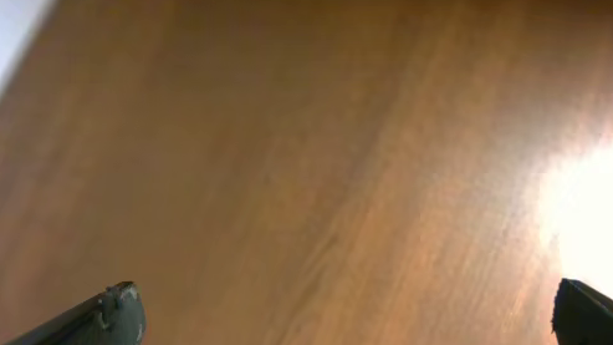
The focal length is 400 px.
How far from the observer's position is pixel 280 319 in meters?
0.40

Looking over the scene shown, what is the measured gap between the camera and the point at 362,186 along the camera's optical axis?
41.5 centimetres

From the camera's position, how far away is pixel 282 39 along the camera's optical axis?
17.89 inches

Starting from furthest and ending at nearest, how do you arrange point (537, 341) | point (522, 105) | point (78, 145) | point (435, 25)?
1. point (78, 145)
2. point (435, 25)
3. point (522, 105)
4. point (537, 341)

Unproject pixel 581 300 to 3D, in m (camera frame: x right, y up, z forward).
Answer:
(0.058, -0.027, 0.081)

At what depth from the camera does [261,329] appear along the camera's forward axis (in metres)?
0.41

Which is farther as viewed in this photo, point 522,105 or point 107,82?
point 107,82

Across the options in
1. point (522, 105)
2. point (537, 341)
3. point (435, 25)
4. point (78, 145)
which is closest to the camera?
point (537, 341)

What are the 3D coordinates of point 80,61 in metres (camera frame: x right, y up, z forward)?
(-0.262, 0.129, 0.482)

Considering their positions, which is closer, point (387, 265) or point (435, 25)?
point (387, 265)

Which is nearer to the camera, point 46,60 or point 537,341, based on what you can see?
point 537,341

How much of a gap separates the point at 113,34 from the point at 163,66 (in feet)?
0.25

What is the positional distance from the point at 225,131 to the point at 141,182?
0.10 m

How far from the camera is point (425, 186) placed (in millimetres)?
406

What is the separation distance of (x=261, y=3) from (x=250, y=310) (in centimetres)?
33.8

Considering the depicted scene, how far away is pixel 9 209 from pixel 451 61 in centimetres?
50.7

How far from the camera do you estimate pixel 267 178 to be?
16.89 inches

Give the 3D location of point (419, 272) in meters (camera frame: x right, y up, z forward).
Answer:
(0.112, -0.098, 0.393)

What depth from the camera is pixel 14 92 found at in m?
0.49

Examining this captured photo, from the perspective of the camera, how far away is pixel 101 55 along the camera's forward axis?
1.576 feet

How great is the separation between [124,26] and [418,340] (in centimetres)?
47.2

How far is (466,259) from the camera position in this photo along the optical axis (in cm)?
38.9

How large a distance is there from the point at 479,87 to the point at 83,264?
456mm
